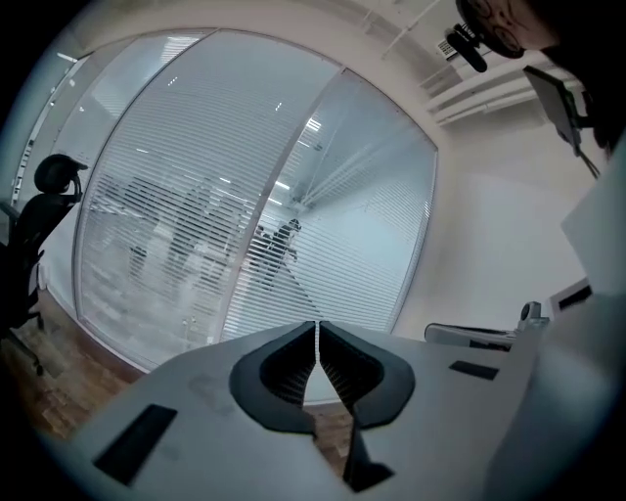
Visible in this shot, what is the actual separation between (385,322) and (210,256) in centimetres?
113.7

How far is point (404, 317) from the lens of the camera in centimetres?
98.5

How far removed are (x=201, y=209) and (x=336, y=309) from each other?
0.826 m

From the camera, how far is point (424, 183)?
956mm

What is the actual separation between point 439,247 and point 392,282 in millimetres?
530

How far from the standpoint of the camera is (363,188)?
770mm

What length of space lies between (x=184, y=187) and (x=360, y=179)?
871 millimetres

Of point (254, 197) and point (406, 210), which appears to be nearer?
point (254, 197)

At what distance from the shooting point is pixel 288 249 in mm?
663

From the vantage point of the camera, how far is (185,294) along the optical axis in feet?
1.730

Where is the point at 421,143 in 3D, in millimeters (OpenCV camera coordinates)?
(893, -904, 920)

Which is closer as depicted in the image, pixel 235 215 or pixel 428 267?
pixel 235 215

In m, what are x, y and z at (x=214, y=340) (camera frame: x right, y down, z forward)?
(-0.497, 0.446, 0.584)

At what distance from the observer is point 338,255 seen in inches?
29.60

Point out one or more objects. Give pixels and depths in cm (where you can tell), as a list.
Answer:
- chair [24,235]
- blind [323,214]: 70.6 cm

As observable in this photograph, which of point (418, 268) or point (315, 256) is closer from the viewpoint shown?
point (315, 256)

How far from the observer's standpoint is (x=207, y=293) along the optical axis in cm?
56.3

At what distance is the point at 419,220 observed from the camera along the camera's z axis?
0.956m
